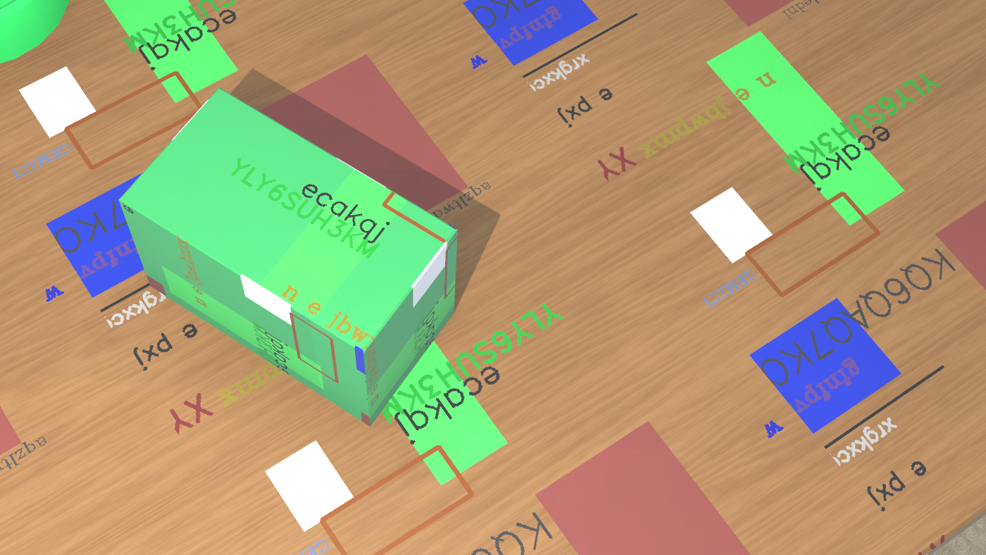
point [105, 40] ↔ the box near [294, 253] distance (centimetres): 20.3
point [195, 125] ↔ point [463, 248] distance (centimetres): 13.7
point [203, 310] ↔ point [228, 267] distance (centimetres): 7.0
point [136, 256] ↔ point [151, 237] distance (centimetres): 6.8
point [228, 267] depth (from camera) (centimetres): 58.5
